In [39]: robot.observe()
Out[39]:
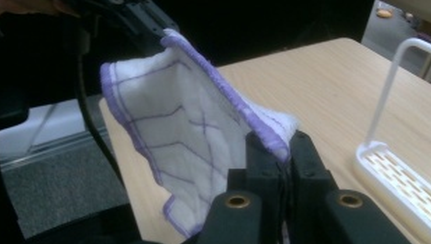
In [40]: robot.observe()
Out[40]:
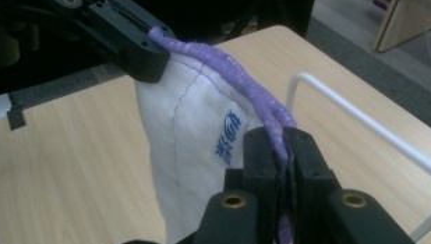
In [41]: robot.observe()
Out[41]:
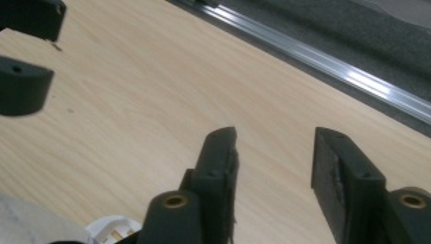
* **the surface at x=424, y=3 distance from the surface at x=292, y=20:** 63.2 centimeters
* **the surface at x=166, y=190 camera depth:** 30.2 centimeters
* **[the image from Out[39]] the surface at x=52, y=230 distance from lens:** 53.6 centimeters
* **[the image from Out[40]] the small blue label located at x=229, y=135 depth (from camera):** 11.6 centimeters
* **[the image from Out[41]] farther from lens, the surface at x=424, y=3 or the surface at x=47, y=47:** the surface at x=424, y=3
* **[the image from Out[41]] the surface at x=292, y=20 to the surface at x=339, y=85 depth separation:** 19.7 centimeters
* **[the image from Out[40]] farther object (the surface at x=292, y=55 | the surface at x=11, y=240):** the surface at x=292, y=55
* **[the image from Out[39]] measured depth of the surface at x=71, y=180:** 125.5 centimeters
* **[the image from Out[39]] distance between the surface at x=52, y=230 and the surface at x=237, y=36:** 111.9 centimeters
